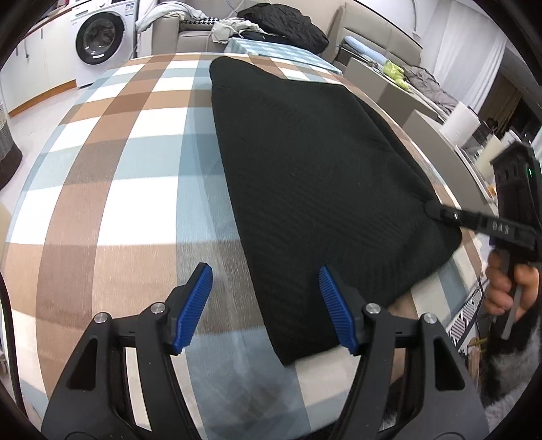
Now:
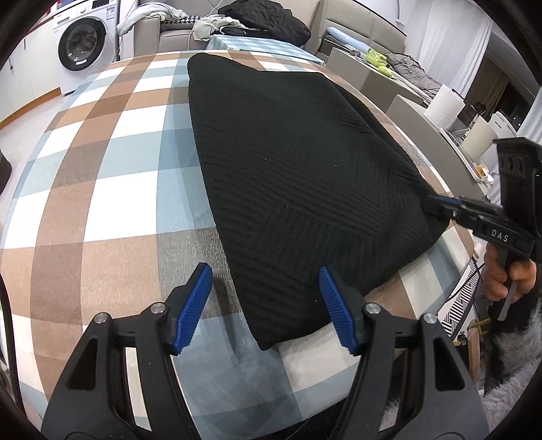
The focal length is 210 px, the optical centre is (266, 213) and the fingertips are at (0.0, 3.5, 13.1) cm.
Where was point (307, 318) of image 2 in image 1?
[323, 333]
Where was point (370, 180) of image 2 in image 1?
[390, 199]
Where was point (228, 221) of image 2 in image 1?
[255, 237]
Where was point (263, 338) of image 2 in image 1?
[282, 355]
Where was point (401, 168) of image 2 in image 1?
[417, 186]
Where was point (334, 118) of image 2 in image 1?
[354, 132]
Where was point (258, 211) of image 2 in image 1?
[282, 226]
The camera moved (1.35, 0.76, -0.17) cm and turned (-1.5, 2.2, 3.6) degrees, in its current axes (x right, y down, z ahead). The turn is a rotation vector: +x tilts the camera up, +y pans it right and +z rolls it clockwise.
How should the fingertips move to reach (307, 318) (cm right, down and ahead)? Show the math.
Same point in image 1: (323, 333)
Lens distortion: too large to triangulate
Depth ≈ 12.7 cm
Right of the camera ≈ 2.8 cm
Down from the camera ≈ 7.1 cm
From the fingertips = (right, down, depth) − fingertips = (2.8, 7.1, 12.7) − (0.0, 3.5, 13.1) = (2.8, 3.6, -0.4) cm
Between the fingers? no
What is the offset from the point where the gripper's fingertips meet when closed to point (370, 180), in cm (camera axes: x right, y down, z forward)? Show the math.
Same point in image 1: (390, 199)
Lens distortion: too large to triangulate
Depth ≈ 22.4 cm
Right of the camera ≈ 12.3 cm
Down from the camera ≈ -3.9 cm
From the fingertips = (right, down, depth) − fingertips = (12.3, -3.9, 22.4) − (0.0, 3.5, 13.1) = (12.3, -7.4, 9.3) cm
Between the fingers? no
